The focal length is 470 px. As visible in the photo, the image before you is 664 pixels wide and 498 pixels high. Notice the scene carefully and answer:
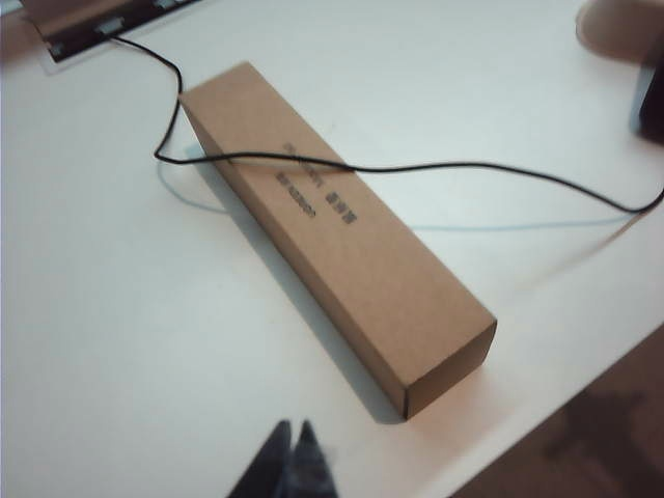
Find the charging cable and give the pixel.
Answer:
(438,165)

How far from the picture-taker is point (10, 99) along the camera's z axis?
1.642 ft

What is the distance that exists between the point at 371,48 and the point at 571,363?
0.365 m

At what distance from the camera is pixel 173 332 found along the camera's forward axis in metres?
0.344

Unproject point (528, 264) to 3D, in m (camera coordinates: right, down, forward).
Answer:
(0.140, 0.010, 0.352)

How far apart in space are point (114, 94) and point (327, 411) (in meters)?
0.394

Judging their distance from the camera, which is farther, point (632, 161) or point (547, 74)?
point (547, 74)

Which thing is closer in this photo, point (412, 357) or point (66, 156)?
point (412, 357)

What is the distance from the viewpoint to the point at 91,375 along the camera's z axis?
33.1 centimetres

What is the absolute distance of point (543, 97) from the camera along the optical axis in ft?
1.448

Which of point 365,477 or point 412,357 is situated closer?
point 412,357

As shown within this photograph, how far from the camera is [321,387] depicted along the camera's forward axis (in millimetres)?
314

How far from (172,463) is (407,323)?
0.173m

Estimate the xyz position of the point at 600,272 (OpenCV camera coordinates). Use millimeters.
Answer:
(188, 16, 343)

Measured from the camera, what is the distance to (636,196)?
376 millimetres

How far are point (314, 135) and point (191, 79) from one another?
0.741 feet

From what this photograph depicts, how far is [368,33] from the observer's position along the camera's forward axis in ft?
1.686

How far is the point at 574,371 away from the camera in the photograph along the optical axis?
1.008ft
